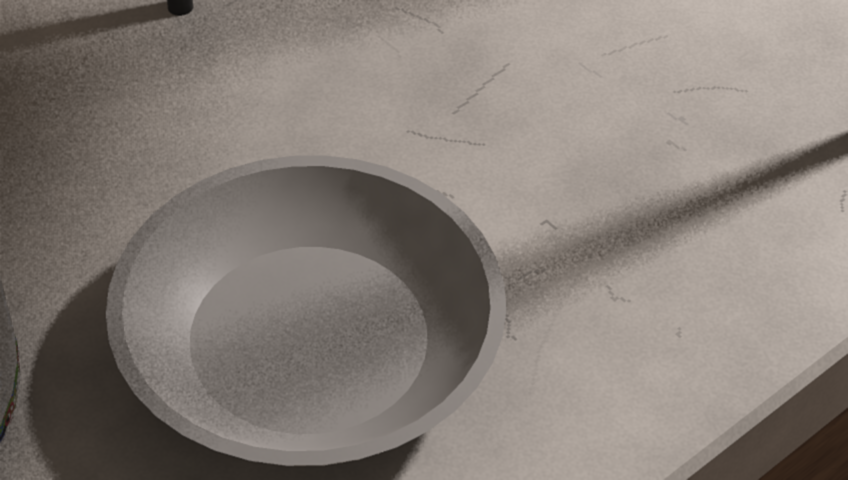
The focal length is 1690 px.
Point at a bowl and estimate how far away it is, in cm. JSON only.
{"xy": [306, 310], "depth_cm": 33.3}
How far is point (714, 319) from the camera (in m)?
0.339
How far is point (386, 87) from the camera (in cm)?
38.1
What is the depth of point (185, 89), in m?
0.379
